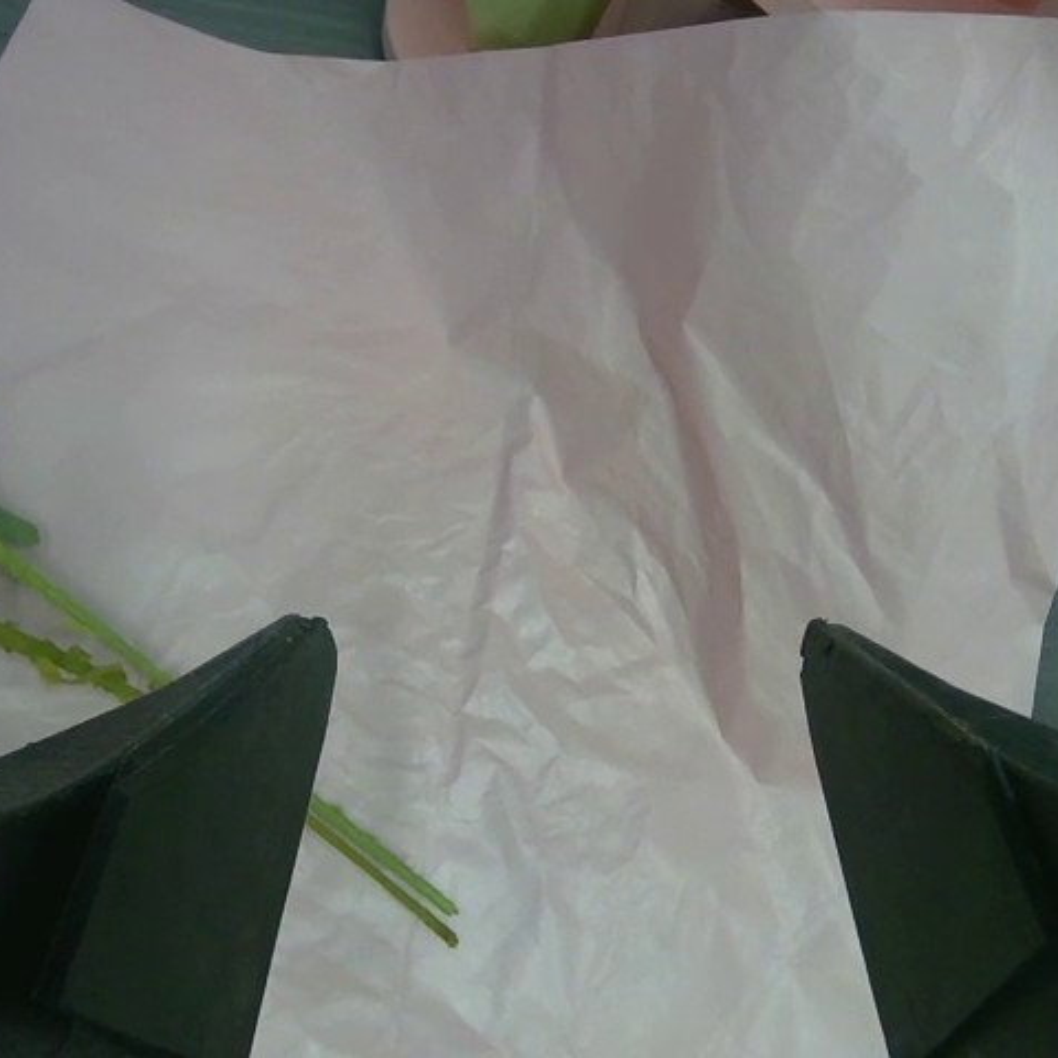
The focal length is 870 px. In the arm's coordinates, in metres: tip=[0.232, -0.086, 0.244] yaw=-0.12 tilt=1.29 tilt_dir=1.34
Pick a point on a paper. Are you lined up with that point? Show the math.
Paper: pixel (576, 369)
Going straight down, the gripper lands at: (374, 781)
Error right in the picture ≈ 0.075 m
Error up in the picture ≈ 0.190 m
Picture right, in the arm's axes = (cos(yaw), sin(yaw)) = (cos(-0.12), sin(-0.12)) = (0.993, -0.120)
Picture up, in the arm's axes = (-sin(yaw), cos(yaw)) = (0.120, 0.993)
Move = error right · picture right + error up · picture up = 0.075 · (0.993, -0.120) + 0.190 · (0.120, 0.993) = (0.097, 0.180) m
Target = tip + move = (0.232, -0.086) + (0.097, 0.180) = (0.329, 0.094) m
Length of the move = √(0.097² + 0.180²) = 0.204 m
Lined up (within 0.02 m)? 0.204 ≥ 0.02, so no
